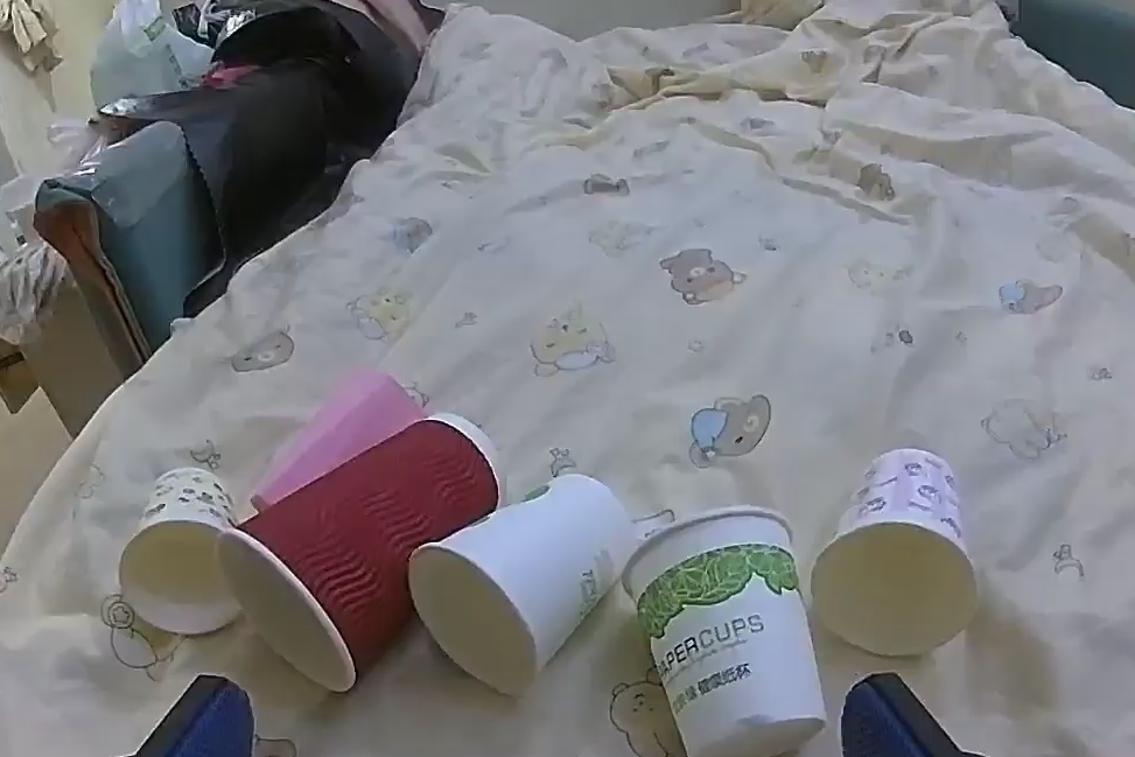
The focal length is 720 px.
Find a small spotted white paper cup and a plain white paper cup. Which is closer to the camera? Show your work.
Small spotted white paper cup: pixel (180, 549), depth ≈ 31.7 cm
Plain white paper cup: pixel (524, 581), depth ≈ 26.2 cm
Compare the depths: 26.2 < 31.7
Answer: plain white paper cup
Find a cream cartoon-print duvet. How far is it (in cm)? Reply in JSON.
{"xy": [808, 309], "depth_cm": 45.4}
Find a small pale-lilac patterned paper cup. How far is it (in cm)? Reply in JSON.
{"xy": [903, 559], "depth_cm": 25.2}
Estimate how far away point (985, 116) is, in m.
0.672
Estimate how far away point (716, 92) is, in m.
0.972
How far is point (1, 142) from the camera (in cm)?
205.2
